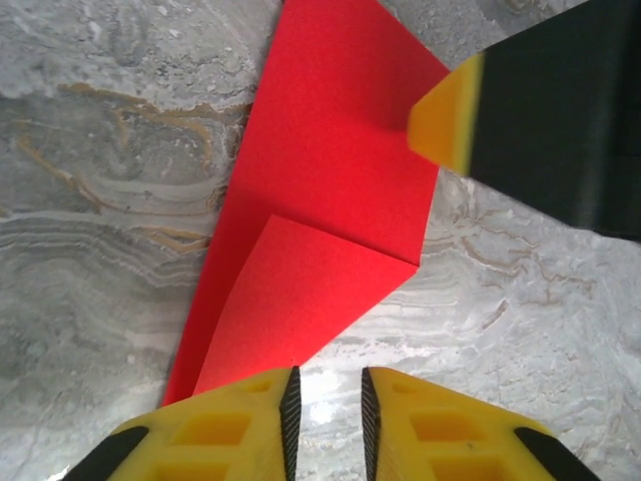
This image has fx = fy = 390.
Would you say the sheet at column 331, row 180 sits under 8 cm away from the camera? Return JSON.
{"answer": false}
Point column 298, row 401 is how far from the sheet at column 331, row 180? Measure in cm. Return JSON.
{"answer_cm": 8.9}
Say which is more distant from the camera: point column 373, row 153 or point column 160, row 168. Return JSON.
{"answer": "point column 373, row 153"}
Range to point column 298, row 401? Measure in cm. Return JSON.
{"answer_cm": 8.8}
